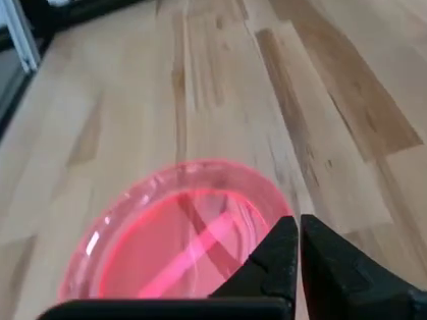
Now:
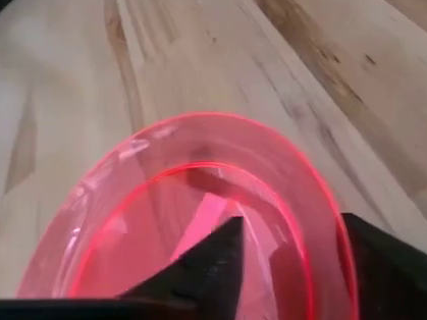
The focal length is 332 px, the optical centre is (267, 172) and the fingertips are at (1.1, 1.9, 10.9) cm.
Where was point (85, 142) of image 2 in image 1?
[139, 150]
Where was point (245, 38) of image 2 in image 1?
[265, 121]
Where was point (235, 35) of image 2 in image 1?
[260, 117]
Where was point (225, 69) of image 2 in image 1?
[247, 137]
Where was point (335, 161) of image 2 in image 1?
[294, 212]
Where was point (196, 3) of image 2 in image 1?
[240, 86]
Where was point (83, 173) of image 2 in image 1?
[137, 174]
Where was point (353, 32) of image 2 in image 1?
[326, 142]
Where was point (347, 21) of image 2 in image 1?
[325, 136]
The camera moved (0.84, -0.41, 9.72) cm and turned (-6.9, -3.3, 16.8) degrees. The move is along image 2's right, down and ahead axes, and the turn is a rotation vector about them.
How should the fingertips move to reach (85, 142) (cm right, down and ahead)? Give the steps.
In image 1: (139, 150)
Lens distortion: small
Corrected for the turn = (139, 150) rotated by (6.9, 3.3, -16.8) degrees = (153, 146)
Disparity in x = 153 - 85 = 68 px
Pixels from centre = 153 - 267 = -114 px
Depth = (focal length * move right - pixels from centre * move ahead) / disparity = (332 * 0.84 - (-114) * 9.72) / 68 = (278.88 - (-1108.08)) / 68 = 1386.96 / 68 = 20.4 cm
Right of the camera = (x - centre x) * depth / focal length = (85 - 267) * 20.4 / 332 = -11.2 cm
Down from the camera = (y - centre y) * depth / focal length = (142 - 172) * 20.4 / 332 = -1.8 cm
Offset = (right, down, depth) - fingertips = (-11.2, -1.8, 20.4) - (1.1, 1.9, 10.9) = (-12.3, -3.7, 9.5) cm
Between the fingers? no
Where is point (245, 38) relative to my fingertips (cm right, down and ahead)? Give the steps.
In image 1: (265, 121)
Lens distortion: small
Corrected for the turn = (265, 121) rotated by (6.9, 3.3, -16.8) degrees = (263, 80)
Disparity in y = 80 - 38 = 42 px
Pixels from centre = 80 - 172 = -92 px
Depth = (focal length * move down - pixels from centre * move ahead) / disparity = (332 * (-0.41) - (-92) * 9.72) / 42 = (-136.12 - (-894.24)) / 42 = 758.12 / 42 = 18.1 cm
Right of the camera = (x - centre x) * depth / focal length = (245 - 267) * 18.1 / 332 = -1.2 cm
Down from the camera = (y - centre y) * depth / focal length = (38 - 172) * 18.1 / 332 = -7.3 cm
Offset = (right, down, depth) - fingertips = (-1.2, -7.3, 18.1) - (1.1, 1.9, 10.9) = (-2.3, -9.2, 7.2) cm
Between the fingers? no
